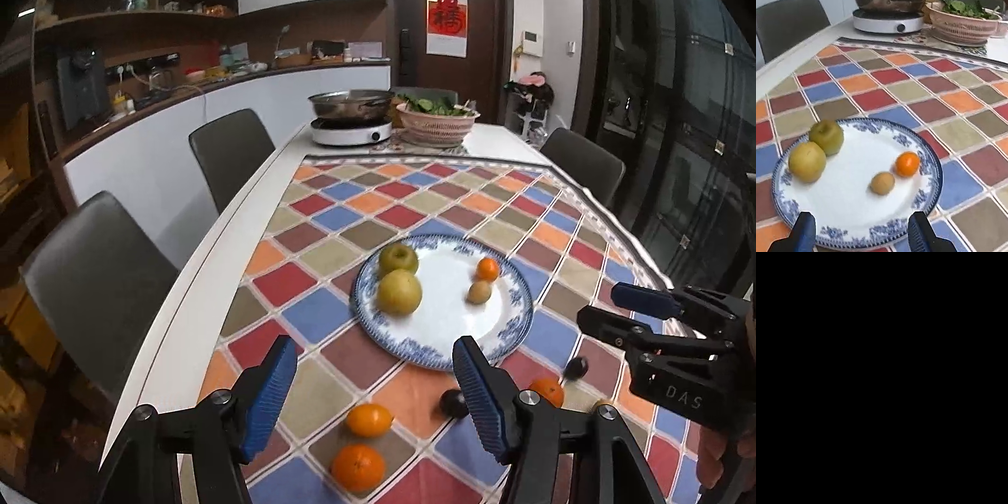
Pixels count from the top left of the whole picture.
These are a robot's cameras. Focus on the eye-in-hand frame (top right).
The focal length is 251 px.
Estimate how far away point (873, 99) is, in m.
0.464
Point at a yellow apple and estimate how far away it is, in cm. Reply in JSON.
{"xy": [807, 161], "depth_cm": 29.5}
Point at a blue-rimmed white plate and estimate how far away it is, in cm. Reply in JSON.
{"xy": [785, 192], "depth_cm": 30.0}
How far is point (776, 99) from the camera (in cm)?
48.6
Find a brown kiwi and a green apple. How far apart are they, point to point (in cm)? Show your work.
Brown kiwi: at (882, 183), depth ≈ 29.0 cm
Green apple: at (826, 137), depth ≈ 32.8 cm
Gap in the image plane ≈ 8.9 cm
Depth gap = 32.8 - 29.0 = 3.8 cm
Straight-line distance = sqrt(gap in the image plane^2 + depth gap^2) = sqrt(8.9^2 + 3.8^2) = 9.7 cm
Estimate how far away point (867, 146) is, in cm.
36.2
